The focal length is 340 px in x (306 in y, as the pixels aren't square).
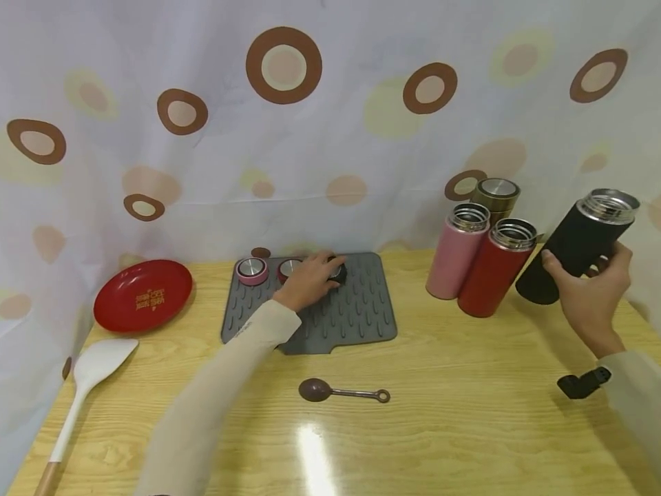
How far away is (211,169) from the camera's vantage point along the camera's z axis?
0.561 meters

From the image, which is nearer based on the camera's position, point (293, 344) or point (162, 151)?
point (162, 151)

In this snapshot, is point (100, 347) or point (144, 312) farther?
point (144, 312)

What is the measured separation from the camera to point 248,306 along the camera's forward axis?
2.138ft

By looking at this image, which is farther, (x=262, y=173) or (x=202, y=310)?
(x=202, y=310)

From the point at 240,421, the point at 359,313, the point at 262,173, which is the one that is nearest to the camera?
the point at 240,421

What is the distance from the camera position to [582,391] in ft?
1.536

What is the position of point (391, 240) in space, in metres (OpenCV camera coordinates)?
(0.127, -0.018, 0.731)

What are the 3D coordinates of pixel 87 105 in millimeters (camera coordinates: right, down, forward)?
(-344, -224, 454)

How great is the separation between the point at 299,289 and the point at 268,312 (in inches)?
2.98

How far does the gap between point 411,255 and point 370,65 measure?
43.6cm

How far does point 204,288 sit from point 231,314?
0.106m

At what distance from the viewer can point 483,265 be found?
21.75 inches

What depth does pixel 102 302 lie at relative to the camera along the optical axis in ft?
2.082

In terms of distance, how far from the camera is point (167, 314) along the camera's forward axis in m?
0.654

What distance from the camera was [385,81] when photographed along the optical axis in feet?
1.582

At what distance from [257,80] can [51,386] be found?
2.073ft

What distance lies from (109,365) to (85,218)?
28.7cm

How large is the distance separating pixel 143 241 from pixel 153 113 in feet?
1.071

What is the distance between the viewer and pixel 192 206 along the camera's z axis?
2.036 feet

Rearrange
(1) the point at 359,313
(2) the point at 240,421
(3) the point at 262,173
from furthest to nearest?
(1) the point at 359,313, (3) the point at 262,173, (2) the point at 240,421

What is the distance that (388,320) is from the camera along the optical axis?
0.628 metres

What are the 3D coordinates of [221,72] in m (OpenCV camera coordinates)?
(-0.147, -0.262, 0.447)
